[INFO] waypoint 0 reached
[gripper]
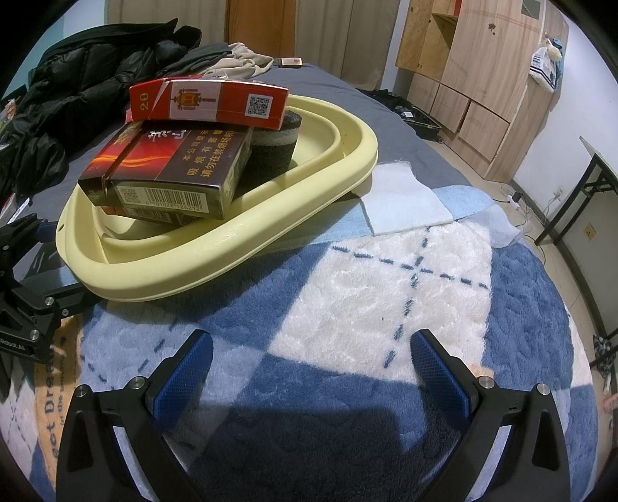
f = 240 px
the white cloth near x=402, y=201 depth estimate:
0.178 meters.
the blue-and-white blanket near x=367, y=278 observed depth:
0.137 meters.
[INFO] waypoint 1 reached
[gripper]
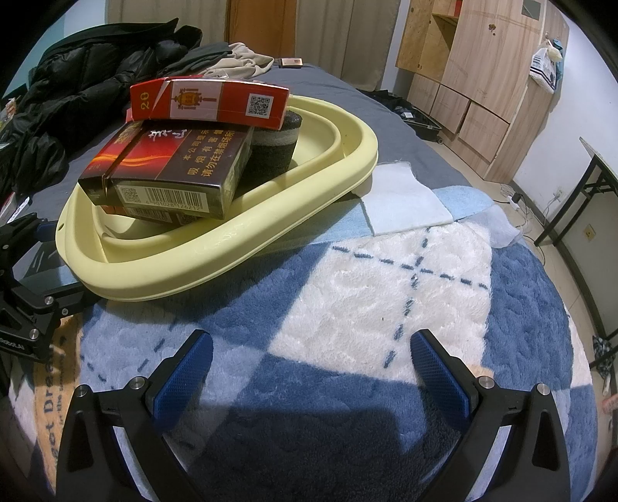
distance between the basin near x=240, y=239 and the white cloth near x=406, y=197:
0.143 meters.
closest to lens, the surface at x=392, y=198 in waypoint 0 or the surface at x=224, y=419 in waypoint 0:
The surface at x=224, y=419 in waypoint 0.
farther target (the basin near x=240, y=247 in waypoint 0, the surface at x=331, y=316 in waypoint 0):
The surface at x=331, y=316 in waypoint 0.
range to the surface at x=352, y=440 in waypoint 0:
0.089 meters.
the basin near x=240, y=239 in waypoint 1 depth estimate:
0.103 meters.
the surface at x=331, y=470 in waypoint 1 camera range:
0.080 meters.
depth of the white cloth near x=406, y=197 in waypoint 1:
0.182 meters.
